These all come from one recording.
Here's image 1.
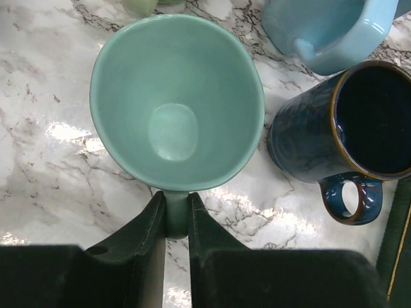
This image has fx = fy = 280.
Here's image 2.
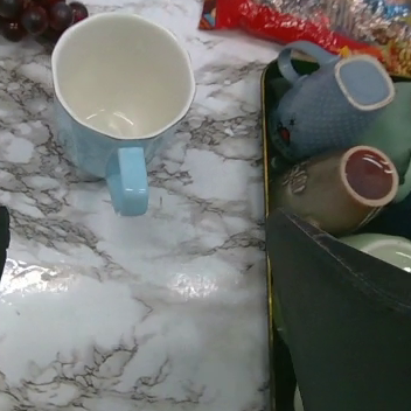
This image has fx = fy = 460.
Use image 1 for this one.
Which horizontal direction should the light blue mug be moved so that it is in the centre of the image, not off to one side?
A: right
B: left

B

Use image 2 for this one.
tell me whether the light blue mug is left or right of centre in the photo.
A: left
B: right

A

